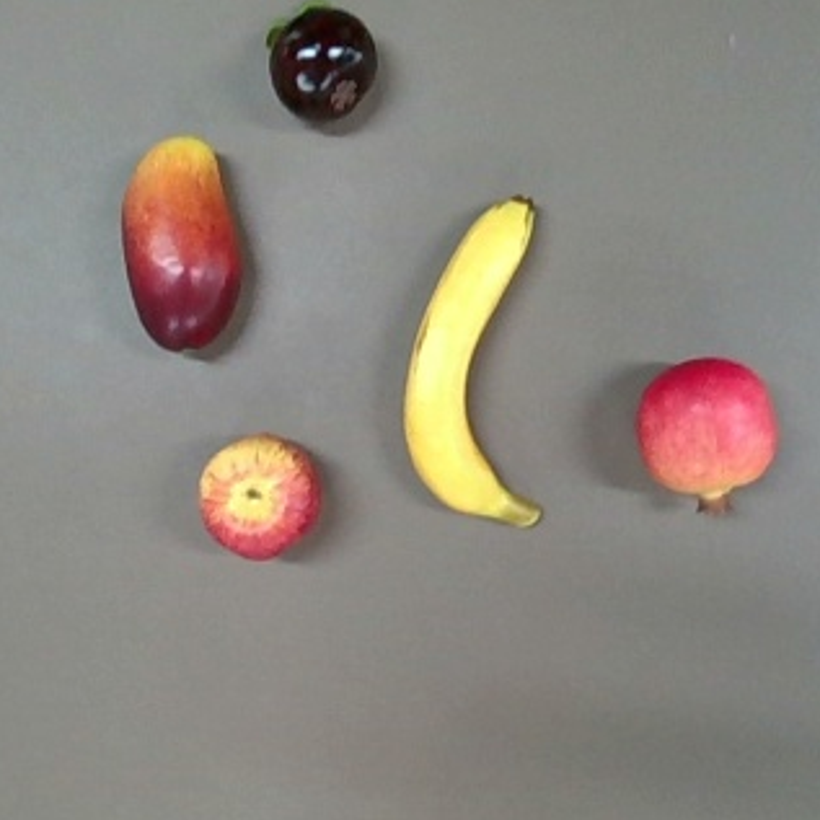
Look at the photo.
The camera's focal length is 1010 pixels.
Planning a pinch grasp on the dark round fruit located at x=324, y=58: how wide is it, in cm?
5.9 centimetres

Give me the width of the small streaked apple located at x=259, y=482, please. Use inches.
2.9 inches

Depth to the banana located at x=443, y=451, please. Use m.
0.585 metres

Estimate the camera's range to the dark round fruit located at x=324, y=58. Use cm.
55.1 centimetres

